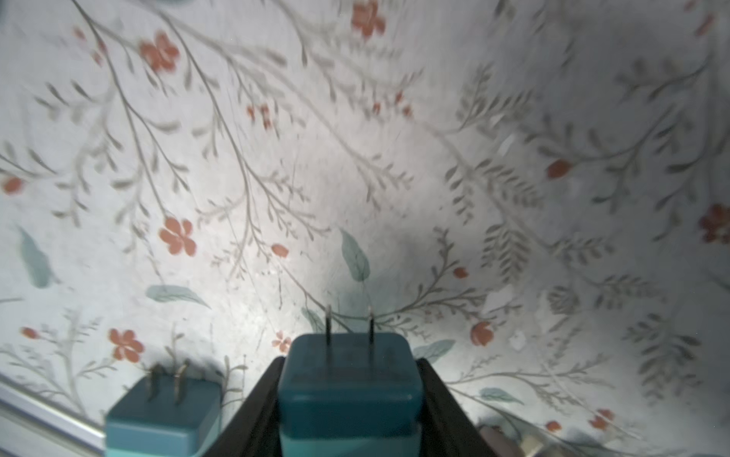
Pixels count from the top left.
camera range to the spot at 565,442	14.3 cm
the spot at 535,82 camera range	10.8 cm
measured depth of the spot at 273,60	10.3 cm
measured depth of the spot at 155,403	11.2 cm
range to the spot at 337,301	12.4 cm
camera range to the spot at 405,93	10.7 cm
the spot at 653,268 range from camera	12.5 cm
